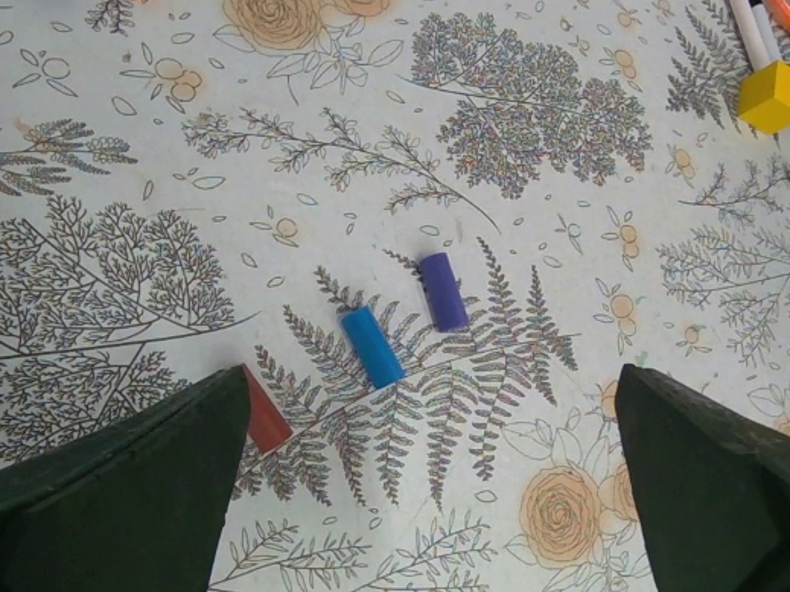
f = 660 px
(1) The yellow block at pixel <777, 87> vs. the purple cap at pixel <436, 267> — which is nearer the gripper? Reply in plain English.
Solution: My pick is the purple cap.
(2) How far away from the fingertips is the red cap at pixel <270, 429>? Roughly is fine. Reply in plain English.
Solution: approx 4 in
(3) In the direction the fingers point, how far is the blue cap at pixel <359, 324> ahead of the jaws? Roughly is fine. Reply in plain English.
Solution: Approx. 3 in.
(4) Relative to where the hand is now, is the blue cap at pixel <359, 324> left or right? Reply in plain English.
Solution: I'm going with left.
